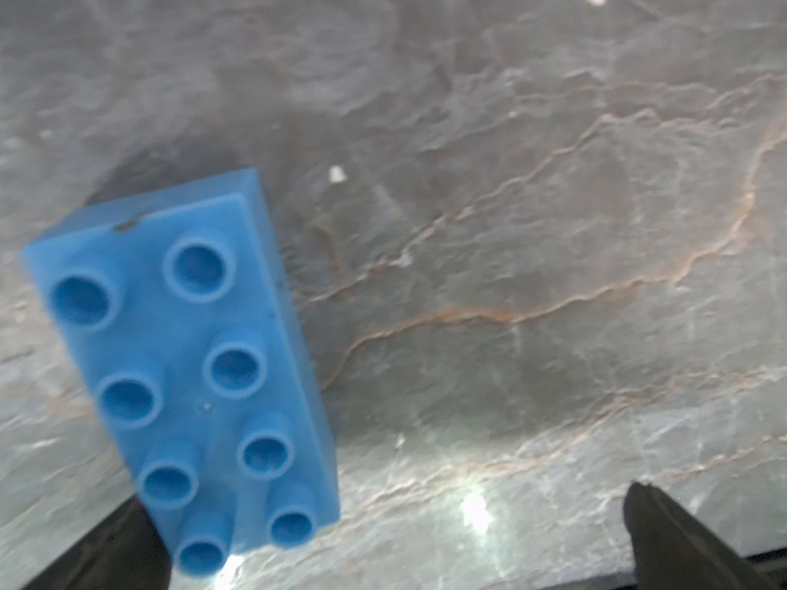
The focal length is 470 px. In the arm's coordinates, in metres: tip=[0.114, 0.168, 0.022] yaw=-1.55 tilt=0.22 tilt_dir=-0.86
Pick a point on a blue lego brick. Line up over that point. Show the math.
Blue lego brick: pixel (158, 274)
Going straight down, the gripper lands at: (392, 447)
Gap right in the image ≈ -0.038 m
Gap up in the image ≈ 0.053 m
Image right, in the arm's axes = (cos(yaw), sin(yaw)) = (cos(-1.55), sin(-1.55)) = (0.021, -1.000)
Image up, in the arm's axes = (-sin(yaw), cos(yaw)) = (1.000, 0.021)
Move = gap right · image right + gap up · image up = -0.038 · (0.021, -1.000) + 0.053 · (1.000, 0.021) = (0.052, 0.039) m
Goal = tip + move = (0.114, 0.168) + (0.052, 0.039) = (0.166, 0.207) m
Length of the move = √(0.052² + 0.039²) = 0.065 m
Lined up to begin with (within 0.02 m)? 0.065 ≥ 0.02, so no
